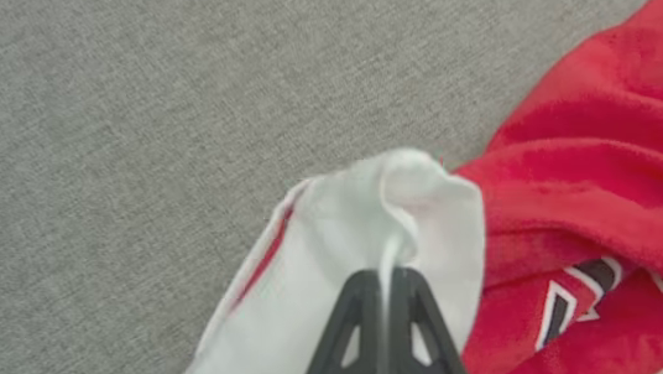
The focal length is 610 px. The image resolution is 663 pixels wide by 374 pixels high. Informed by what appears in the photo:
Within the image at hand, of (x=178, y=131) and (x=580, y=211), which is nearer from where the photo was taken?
(x=580, y=211)

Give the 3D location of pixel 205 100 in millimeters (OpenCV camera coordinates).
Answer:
(-40, -27, 199)

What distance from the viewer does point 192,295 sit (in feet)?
0.554

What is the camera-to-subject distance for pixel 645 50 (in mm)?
193

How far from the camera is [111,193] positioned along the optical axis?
0.181 meters

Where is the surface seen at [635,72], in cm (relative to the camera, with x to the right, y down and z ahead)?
(9.4, -3.6, 18.7)

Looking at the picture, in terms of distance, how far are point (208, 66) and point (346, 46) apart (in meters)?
0.047

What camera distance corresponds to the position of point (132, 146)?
0.189 meters

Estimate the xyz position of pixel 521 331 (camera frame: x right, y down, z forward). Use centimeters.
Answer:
(4.8, 3.6, 14.9)

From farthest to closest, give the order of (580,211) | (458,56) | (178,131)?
1. (458,56)
2. (178,131)
3. (580,211)

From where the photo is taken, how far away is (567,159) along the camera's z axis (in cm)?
16.5

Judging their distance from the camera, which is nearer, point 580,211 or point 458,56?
point 580,211

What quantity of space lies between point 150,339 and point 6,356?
37mm

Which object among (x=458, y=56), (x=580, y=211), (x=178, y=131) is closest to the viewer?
(x=580, y=211)

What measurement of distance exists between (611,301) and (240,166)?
0.115m

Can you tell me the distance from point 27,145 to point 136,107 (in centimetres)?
3.4

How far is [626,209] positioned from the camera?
0.148 metres

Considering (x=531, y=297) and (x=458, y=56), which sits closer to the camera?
(x=531, y=297)

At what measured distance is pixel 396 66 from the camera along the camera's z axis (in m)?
0.210

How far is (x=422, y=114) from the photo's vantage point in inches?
7.96

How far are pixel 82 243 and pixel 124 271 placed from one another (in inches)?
0.59

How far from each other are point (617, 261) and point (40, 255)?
15.9 cm

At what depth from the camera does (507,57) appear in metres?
0.216
